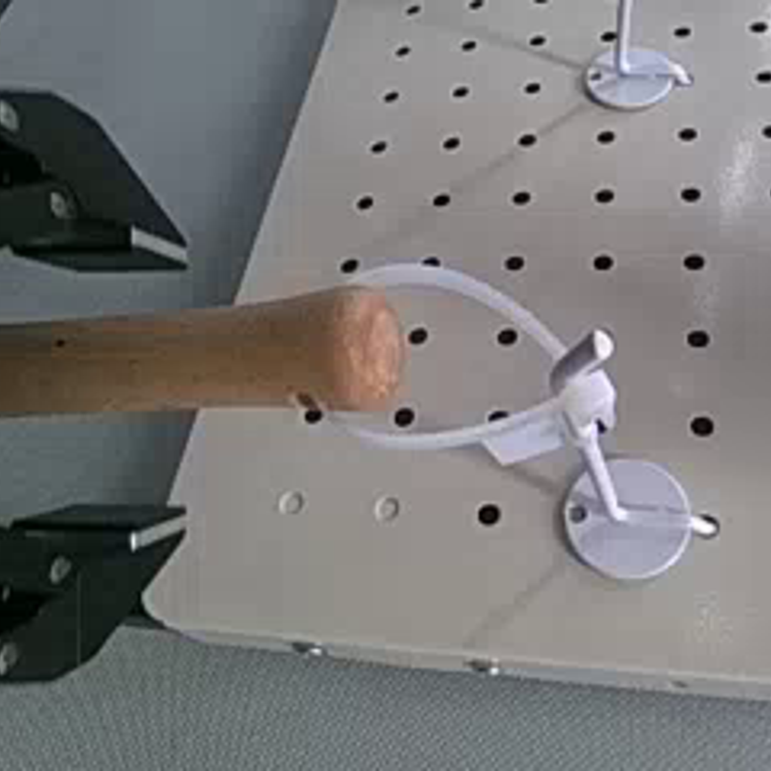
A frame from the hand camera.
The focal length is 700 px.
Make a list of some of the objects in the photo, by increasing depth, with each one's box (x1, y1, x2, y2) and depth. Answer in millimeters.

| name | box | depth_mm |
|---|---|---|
| white ring tool holder | [334, 267, 716, 578] | 183 |
| white ring tool holder | [585, 0, 694, 109] | 264 |

